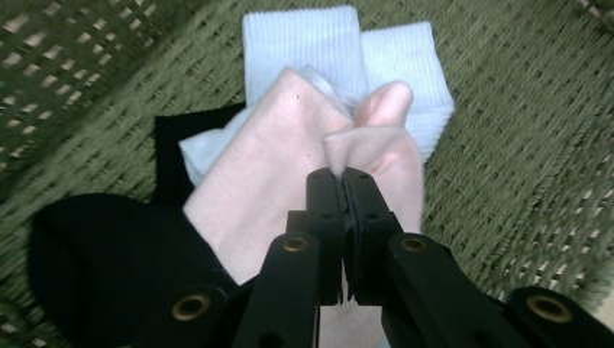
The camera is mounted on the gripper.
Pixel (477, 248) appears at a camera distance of 0.190 m.
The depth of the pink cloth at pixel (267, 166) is 0.133 m.
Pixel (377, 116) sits 0.135 m from the camera.
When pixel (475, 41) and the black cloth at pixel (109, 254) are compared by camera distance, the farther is pixel (475, 41).
